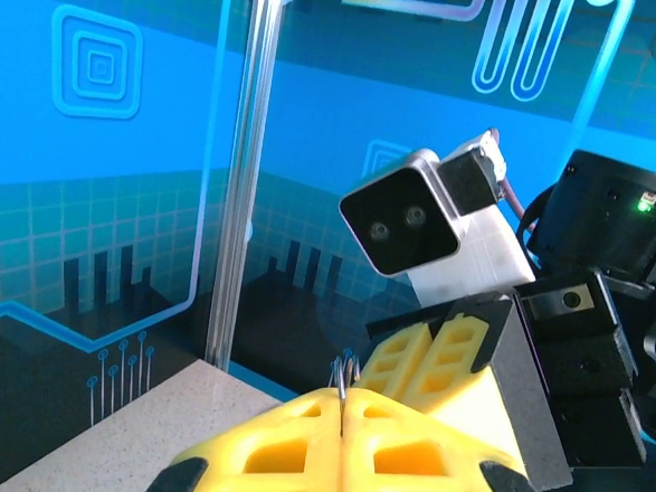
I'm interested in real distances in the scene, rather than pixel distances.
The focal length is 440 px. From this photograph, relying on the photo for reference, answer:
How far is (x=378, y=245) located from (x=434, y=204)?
0.031 meters

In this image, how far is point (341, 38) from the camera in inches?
26.50

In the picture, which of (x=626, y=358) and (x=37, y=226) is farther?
(x=37, y=226)

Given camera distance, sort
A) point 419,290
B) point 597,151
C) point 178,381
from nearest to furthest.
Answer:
point 419,290, point 597,151, point 178,381

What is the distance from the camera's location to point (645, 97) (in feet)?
1.716

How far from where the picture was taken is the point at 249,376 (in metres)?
0.899

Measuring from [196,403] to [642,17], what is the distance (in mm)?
866

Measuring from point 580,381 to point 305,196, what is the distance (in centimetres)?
63.9

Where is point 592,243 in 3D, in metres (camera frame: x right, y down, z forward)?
(0.128, -0.001, 0.206)

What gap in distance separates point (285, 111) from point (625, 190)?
0.620 meters

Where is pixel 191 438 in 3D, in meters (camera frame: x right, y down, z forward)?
(-0.221, 0.313, 0.701)

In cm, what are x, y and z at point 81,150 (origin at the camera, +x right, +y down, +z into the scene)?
(-29.7, -11.5, 52.7)

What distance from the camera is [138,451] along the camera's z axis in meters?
0.658

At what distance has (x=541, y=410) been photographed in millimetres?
136

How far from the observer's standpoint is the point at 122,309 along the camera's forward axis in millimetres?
666

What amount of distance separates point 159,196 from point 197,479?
2.148 feet

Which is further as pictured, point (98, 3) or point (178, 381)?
point (178, 381)

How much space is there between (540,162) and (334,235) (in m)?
0.340

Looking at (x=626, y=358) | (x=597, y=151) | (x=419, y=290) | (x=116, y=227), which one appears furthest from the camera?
(x=116, y=227)

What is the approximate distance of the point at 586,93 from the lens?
54.9 cm

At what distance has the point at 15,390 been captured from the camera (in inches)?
21.56

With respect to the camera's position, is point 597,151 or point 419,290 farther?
point 597,151

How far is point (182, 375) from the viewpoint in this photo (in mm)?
839
